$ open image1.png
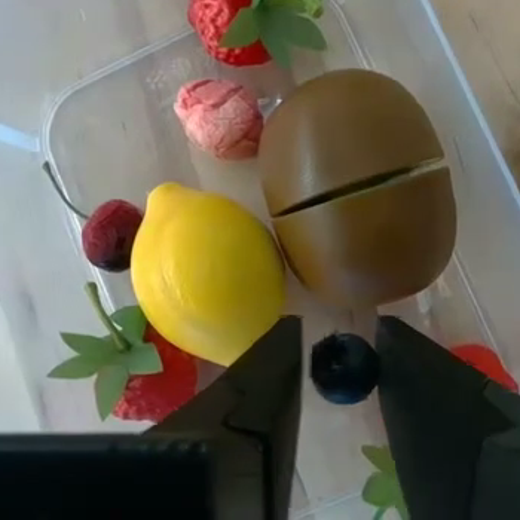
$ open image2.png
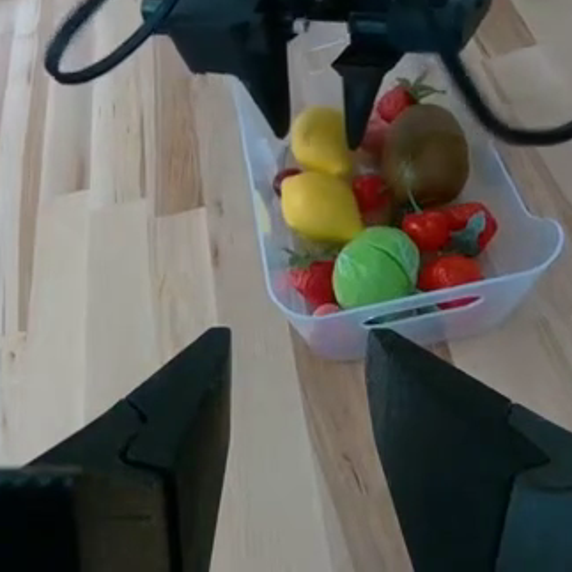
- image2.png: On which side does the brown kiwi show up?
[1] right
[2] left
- 1
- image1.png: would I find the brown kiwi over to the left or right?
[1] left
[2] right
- 2
